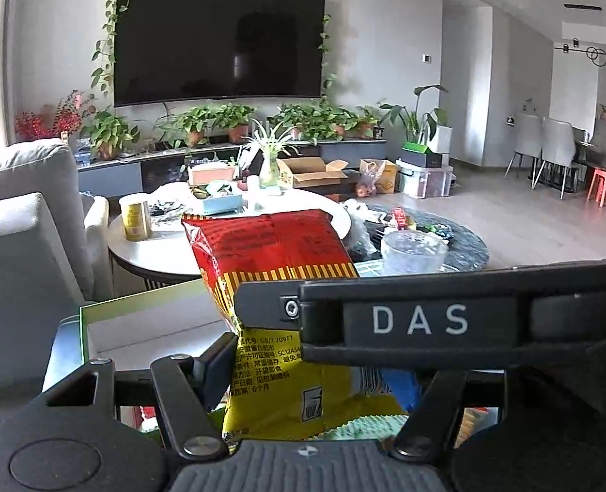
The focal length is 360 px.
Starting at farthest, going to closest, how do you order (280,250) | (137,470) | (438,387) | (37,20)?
(37,20) → (280,250) → (438,387) → (137,470)

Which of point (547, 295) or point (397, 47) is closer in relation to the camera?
point (547, 295)

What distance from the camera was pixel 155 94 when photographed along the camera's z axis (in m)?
2.234

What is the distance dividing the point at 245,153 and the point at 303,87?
1.593 meters

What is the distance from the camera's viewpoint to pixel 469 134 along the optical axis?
415.9cm

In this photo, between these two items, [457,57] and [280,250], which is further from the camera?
[457,57]

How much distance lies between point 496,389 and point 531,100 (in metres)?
5.607

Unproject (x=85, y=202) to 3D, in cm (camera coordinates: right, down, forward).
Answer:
(-53.7, -11.2, 78.3)

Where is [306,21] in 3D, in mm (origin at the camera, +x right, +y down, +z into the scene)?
(26, -1780, 2492)

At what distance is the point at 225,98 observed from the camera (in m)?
2.482

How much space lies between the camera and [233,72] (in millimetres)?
2423

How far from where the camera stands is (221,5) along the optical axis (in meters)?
2.158

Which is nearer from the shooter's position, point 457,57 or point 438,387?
point 438,387

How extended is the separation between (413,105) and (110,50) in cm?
265.3

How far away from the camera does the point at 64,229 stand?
0.548 meters

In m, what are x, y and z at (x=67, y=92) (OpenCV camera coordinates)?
(-1.593, -1.046, 1.920)

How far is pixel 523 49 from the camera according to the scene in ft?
12.378

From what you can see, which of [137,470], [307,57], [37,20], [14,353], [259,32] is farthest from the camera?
[307,57]

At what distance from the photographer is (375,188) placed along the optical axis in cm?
284.0

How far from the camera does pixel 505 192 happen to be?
339.9 centimetres

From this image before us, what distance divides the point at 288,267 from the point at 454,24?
15.155 ft

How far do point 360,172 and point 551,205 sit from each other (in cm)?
216.5

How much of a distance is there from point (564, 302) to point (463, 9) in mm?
4879
